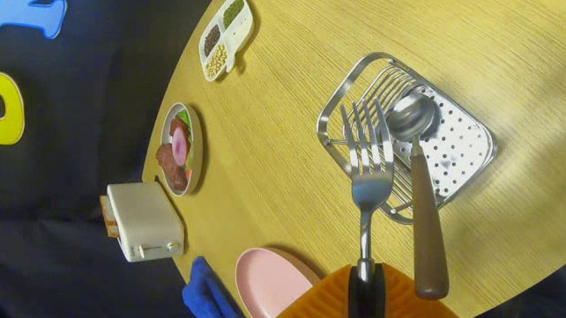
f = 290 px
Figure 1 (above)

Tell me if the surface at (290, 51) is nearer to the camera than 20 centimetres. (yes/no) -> No
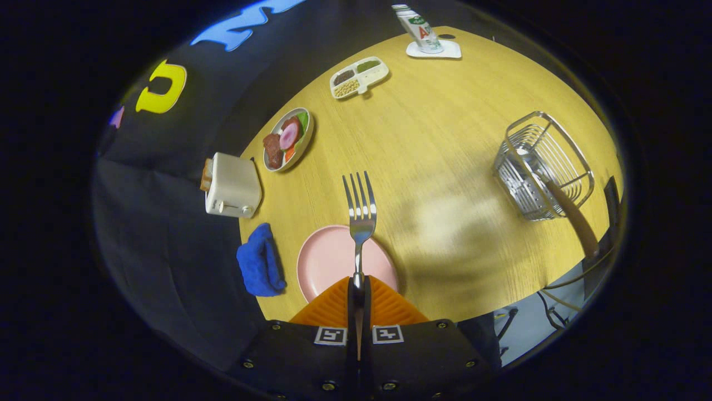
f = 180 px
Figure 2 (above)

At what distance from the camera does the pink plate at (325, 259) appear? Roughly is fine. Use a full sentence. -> The distance from the camera to the pink plate at (325, 259) is 30 centimetres.
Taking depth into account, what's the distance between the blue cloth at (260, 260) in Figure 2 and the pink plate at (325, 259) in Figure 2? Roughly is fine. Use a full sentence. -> The estimated distance from the pink plate at (325, 259) in Figure 2 to the blue cloth at (260, 260) in Figure 2 is 16 centimetres.
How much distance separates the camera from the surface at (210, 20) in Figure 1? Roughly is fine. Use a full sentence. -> The distance between the lens and the surface at (210, 20) in Figure 1 is 62 centimetres.
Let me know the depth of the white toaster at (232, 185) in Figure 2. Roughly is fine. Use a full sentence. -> The distance between the lens and the white toaster at (232, 185) in Figure 2 is 38 centimetres.
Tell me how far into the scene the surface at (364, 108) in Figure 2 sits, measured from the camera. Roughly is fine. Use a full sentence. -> The picture puts the surface at (364, 108) in Figure 2 at a depth of 33 centimetres.
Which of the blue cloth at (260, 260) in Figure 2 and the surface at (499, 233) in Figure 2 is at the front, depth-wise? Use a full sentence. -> Of the blue cloth at (260, 260) in Figure 2 and the surface at (499, 233) in Figure 2, the one in front from the camera's view is the surface at (499, 233) in Figure 2.
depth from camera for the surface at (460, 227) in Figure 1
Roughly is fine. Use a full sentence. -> The distance from the camera to the surface at (460, 227) in Figure 1 is 20 centimetres.
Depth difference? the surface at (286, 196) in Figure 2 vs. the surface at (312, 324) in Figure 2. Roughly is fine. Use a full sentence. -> The surface at (286, 196) in Figure 2 is more remote from the camera than the surface at (312, 324) in Figure 2 by 32 centimetres.
